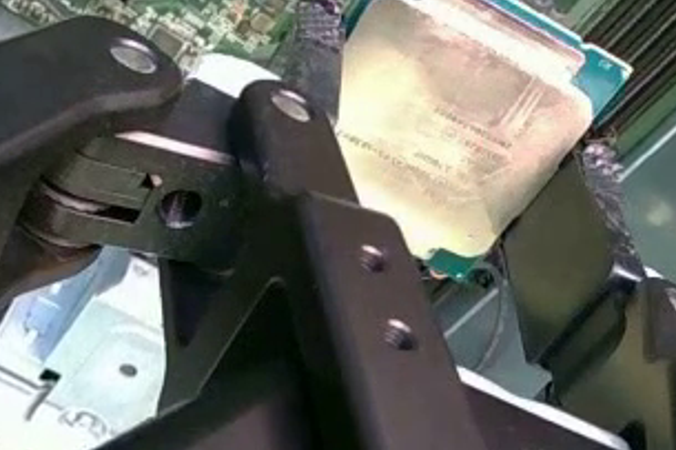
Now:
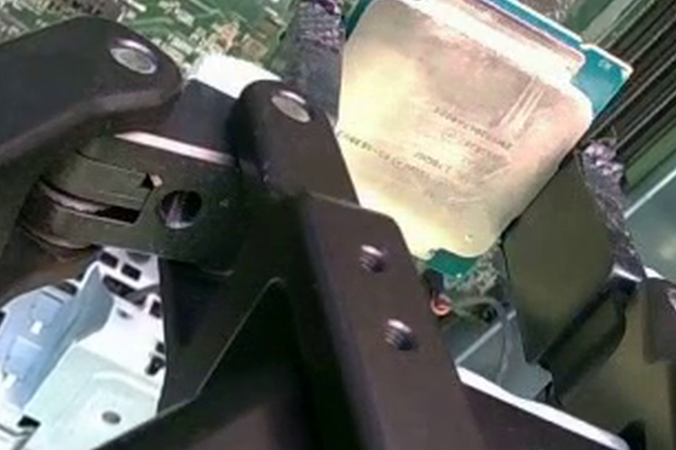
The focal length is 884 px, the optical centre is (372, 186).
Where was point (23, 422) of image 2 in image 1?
[44, 375]
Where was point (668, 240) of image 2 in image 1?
[656, 206]
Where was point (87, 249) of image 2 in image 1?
on the gripper
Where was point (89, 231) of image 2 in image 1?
on the gripper
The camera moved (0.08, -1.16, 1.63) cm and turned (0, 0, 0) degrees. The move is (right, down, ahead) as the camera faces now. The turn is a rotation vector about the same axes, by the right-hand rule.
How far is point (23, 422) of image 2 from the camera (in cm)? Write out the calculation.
Match in image 1: (44, 375)
Lens distortion: small
Corrected for the turn = (44, 375) rotated by (0, 0, 0) degrees = (44, 375)
Shift in y = 375 - 422 = -47 px
Pixels from centre = 375 - 186 = 189 px
Depth = (focal length · move down - pixels from centre · move ahead) / shift = (884 · (-1.16) - 189 · 1.63) / (-47) = (-1025.44 - 308.07) / (-47) = -1333.51 / (-47) = 28.4 cm
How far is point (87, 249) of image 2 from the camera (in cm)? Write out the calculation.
Match in image 1: it moves with the camera, so can't triangulate
Depth by eye ≈ 10.2 cm
